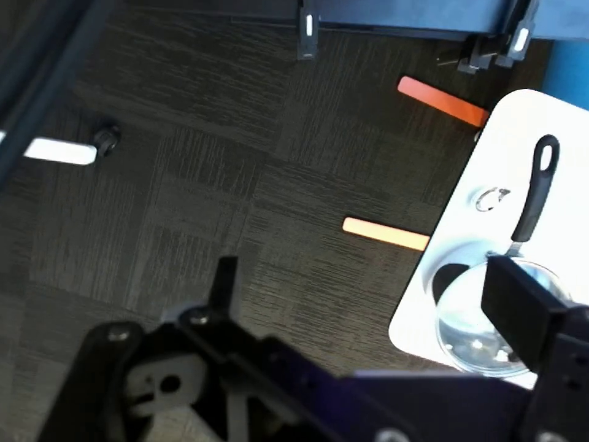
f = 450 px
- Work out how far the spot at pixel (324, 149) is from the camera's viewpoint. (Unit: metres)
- About 1.237 metres.
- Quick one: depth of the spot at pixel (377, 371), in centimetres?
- I'd estimate 142.4 centimetres.
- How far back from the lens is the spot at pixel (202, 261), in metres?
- Maybe 1.329 metres.
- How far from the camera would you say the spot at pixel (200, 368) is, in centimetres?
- That's 10.9 centimetres.
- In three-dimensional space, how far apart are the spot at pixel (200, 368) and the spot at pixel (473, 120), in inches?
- Roughly 49.0 inches.
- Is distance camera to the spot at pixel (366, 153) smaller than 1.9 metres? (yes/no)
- Yes.
